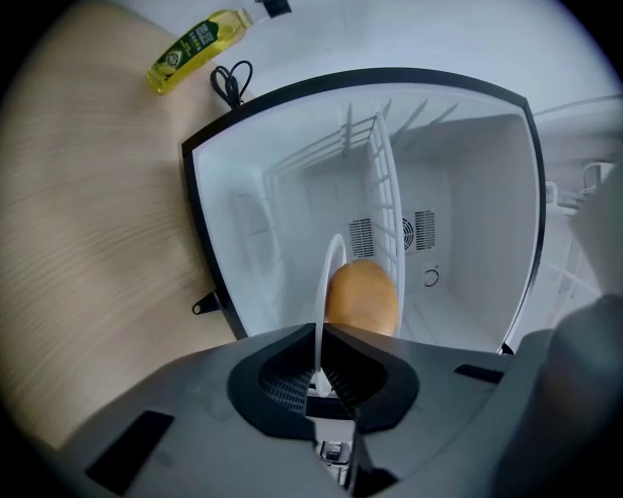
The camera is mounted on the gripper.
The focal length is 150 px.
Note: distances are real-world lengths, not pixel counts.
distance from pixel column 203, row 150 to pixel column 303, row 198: 0.216 meters
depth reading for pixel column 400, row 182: 0.263 meters
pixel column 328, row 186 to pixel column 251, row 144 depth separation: 0.165 meters
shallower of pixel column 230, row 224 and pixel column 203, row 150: pixel column 203, row 150
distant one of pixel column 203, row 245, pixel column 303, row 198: pixel column 303, row 198
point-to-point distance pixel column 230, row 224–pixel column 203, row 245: 0.042 meters
